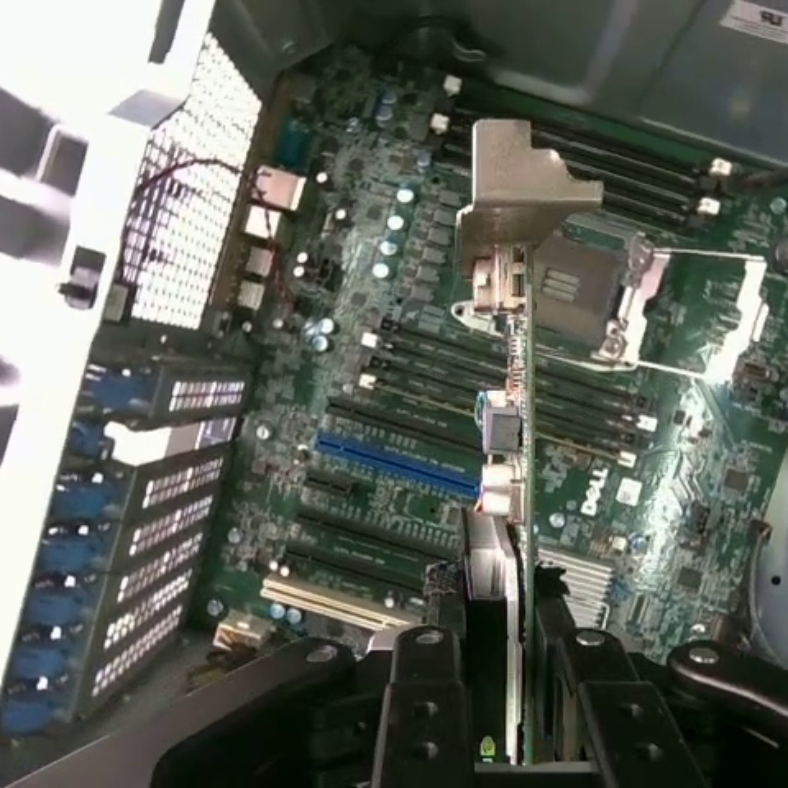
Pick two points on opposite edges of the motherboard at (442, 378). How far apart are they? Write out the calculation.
Actual size: about 30.1 cm
Opposite edges: (231, 323), (779, 466)
Size in pixels = sqrt((779 - 231)^2 + (466 - 323)^2) = 566 px
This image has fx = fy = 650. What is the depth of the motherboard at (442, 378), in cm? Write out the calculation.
Distance from the camera = focal length * actual size / size in pixels = 650 * 30.1 / 566 = 34.6 cm
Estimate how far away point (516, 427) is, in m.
0.15
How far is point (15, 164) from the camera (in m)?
0.35
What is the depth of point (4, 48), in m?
0.36
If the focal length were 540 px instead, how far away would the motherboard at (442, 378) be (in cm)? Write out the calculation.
Distance from the camera = focal length * actual size / size in pixels = 540 * 30.1 / 566 = 28.7 cm
